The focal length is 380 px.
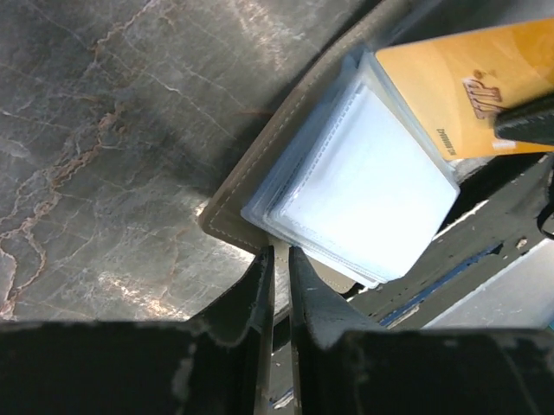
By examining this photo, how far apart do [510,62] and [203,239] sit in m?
0.122

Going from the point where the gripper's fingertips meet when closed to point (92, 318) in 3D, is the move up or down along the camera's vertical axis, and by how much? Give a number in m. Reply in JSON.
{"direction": "down", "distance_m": 0.027}

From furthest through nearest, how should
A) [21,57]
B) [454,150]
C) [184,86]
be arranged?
[454,150] → [184,86] → [21,57]

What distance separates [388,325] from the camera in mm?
275

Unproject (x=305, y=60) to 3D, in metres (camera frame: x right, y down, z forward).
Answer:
(0.009, -0.048, 0.122)

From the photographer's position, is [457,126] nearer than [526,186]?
Yes

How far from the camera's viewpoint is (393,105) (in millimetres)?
134

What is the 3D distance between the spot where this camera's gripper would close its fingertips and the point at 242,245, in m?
0.018

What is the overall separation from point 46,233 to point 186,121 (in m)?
0.059

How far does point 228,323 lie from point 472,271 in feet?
0.852

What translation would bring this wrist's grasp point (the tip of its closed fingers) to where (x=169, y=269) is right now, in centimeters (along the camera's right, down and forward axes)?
(-4.6, 0.7, 0.7)

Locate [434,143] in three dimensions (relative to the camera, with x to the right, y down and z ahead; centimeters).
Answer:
(6.8, -2.7, 15.9)

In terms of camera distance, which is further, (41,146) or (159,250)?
(159,250)

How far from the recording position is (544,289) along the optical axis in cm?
40.6

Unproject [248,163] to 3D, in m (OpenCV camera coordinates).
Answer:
(-0.010, -0.016, 0.134)

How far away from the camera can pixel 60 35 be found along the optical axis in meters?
0.092

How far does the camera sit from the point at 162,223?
0.140m

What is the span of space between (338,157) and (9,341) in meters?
0.110

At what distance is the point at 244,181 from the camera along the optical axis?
5.38 inches

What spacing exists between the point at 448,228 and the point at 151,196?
0.182 m

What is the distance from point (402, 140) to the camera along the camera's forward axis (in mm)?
143

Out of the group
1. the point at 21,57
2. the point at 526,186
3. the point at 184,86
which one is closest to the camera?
the point at 21,57

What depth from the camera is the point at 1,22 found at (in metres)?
0.086

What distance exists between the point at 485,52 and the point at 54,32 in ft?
0.379

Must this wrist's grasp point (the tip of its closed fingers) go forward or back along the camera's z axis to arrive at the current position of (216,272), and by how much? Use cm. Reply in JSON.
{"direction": "forward", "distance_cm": 2.0}

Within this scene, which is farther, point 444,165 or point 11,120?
point 444,165

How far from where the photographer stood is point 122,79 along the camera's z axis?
0.104 metres
